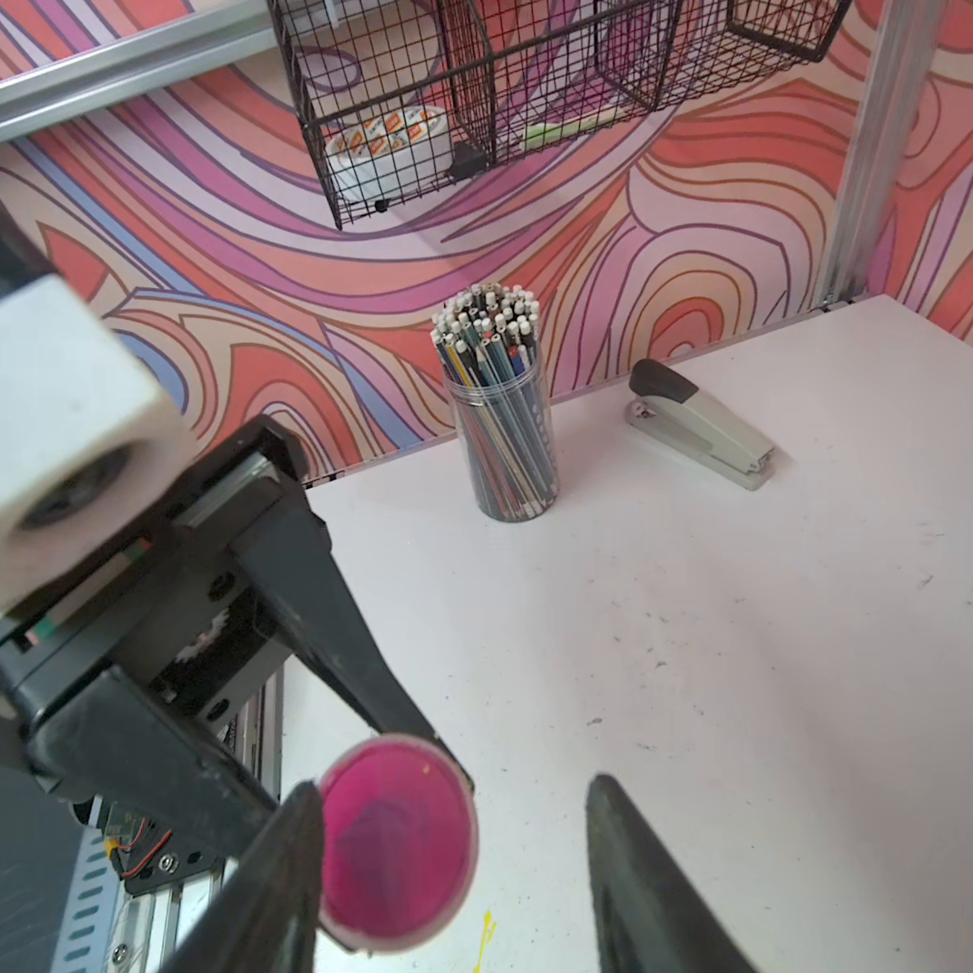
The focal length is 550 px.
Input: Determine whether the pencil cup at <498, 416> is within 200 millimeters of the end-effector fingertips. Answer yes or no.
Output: No.
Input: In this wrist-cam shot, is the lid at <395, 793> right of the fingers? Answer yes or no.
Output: No.
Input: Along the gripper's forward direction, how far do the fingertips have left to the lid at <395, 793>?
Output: Approximately 7 millimeters.
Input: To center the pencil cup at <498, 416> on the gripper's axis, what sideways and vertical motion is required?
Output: 29 millimeters to the right, 61 millimeters down.
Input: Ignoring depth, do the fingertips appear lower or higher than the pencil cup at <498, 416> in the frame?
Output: Lower.
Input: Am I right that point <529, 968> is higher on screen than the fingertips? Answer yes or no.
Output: No.
